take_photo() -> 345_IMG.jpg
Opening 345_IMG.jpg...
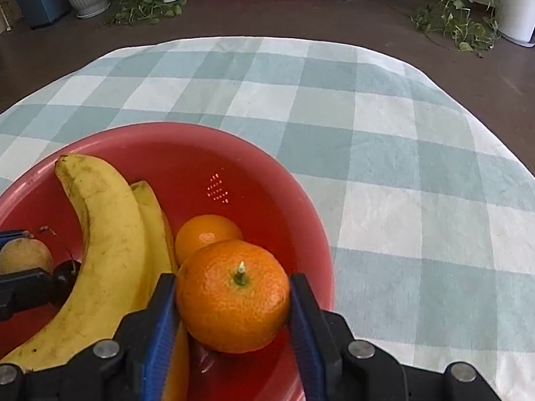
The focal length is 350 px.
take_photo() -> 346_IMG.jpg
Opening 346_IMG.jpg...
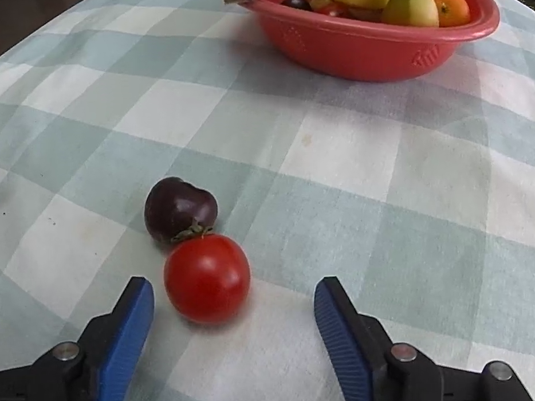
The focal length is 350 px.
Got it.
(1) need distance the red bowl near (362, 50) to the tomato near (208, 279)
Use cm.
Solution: 13.7 cm.
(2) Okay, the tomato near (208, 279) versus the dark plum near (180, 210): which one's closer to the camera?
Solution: The tomato.
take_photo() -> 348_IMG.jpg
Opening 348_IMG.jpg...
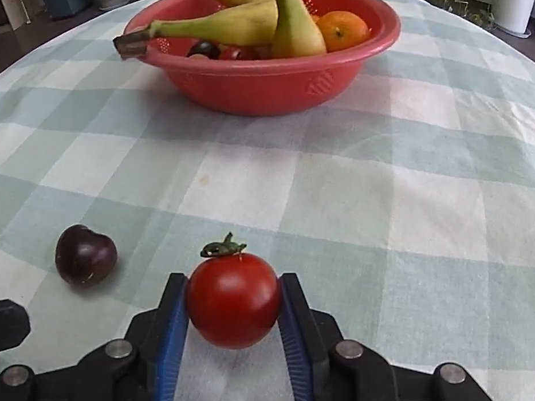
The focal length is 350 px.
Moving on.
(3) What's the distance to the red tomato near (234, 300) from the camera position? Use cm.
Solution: 10.2 cm.
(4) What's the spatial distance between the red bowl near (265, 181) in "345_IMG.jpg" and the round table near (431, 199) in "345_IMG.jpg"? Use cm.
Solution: 12.6 cm.
